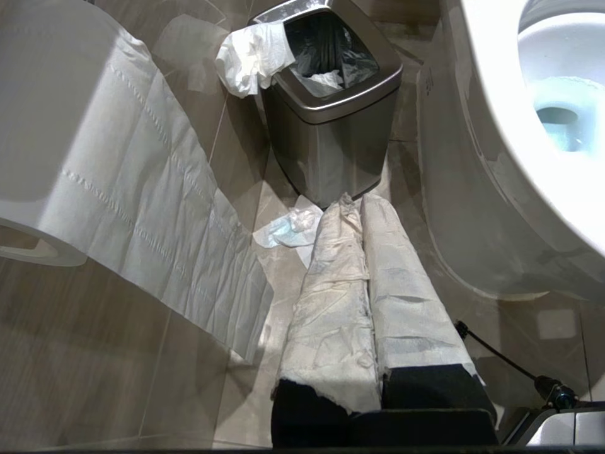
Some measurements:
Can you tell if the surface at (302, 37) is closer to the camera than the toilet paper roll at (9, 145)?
No

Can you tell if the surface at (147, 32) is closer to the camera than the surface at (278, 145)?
Yes

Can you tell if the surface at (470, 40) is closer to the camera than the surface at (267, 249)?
Yes

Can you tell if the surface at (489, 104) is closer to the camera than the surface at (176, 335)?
Yes

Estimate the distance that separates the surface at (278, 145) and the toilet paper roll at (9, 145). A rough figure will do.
589 millimeters

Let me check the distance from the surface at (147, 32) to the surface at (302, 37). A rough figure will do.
347 millimeters

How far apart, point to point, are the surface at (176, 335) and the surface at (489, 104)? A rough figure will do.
433 millimeters

